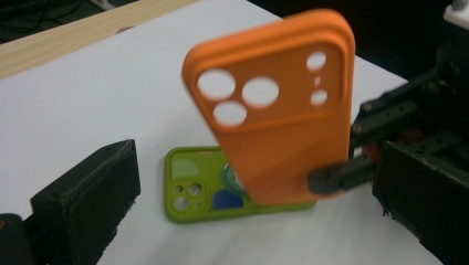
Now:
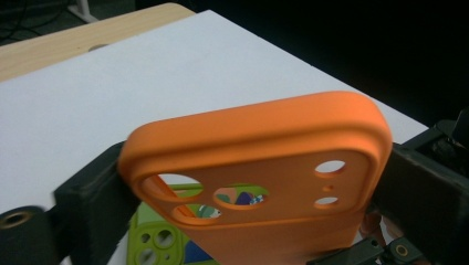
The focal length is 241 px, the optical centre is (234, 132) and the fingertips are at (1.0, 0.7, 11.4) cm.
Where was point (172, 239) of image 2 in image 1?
[201, 190]
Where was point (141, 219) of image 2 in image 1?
[174, 173]
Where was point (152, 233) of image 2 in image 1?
[184, 185]
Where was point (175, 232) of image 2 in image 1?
[204, 184]
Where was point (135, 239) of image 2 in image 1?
[171, 189]
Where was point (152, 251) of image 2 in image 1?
[185, 199]
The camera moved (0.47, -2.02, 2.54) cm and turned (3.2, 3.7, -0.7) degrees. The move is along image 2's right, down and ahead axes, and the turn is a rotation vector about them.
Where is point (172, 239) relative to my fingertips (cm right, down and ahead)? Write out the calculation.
In image 1: (201, 190)
Lens distortion: small
Corrected for the turn = (201, 190) rotated by (-3.2, -3.7, 0.7) degrees = (184, 205)
Shift in y = 205 - 239 = -34 px
Pixels from centre = 205 - 132 = 73 px
Depth = (focal length · move down - pixels from centre · move ahead) / shift = (241 · (-2.02) - 73 · 2.54) / (-34) = (-486.82 - 185.42) / (-34) = -672.24 / (-34) = 19.8 cm
Right of the camera = (x - centre x) · depth / focal length = (172 - 234) · 19.8 / 241 = -5.1 cm
Down from the camera = (y - centre y) · depth / focal length = (239 - 132) · 19.8 / 241 = 8.8 cm
Offset = (right, down, depth) - fingertips = (-5.1, 8.8, 19.8) - (1.0, 0.7, 11.4) = (-6.1, 8.1, 8.4) cm
Between the fingers? no
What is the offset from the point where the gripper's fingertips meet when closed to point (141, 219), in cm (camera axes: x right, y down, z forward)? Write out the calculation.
In image 1: (174, 173)
Lens distortion: small
Corrected for the turn = (174, 173) rotated by (-3.2, -3.7, 0.7) degrees = (156, 187)
Shift in y = 187 - 219 = -32 px
Pixels from centre = 187 - 132 = 55 px
Depth = (focal length · move down - pixels from centre · move ahead) / shift = (241 · (-2.02) - 55 · 2.54) / (-32) = (-486.82 - 139.7) / (-32) = -626.52 / (-32) = 19.6 cm
Right of the camera = (x - centre x) · depth / focal length = (141 - 234) · 19.6 / 241 = -7.6 cm
Down from the camera = (y - centre y) · depth / focal length = (219 - 132) · 19.6 / 241 = 7.1 cm
Offset = (right, down, depth) - fingertips = (-7.6, 7.1, 19.6) - (1.0, 0.7, 11.4) = (-8.6, 6.4, 8.2) cm
Between the fingers? no
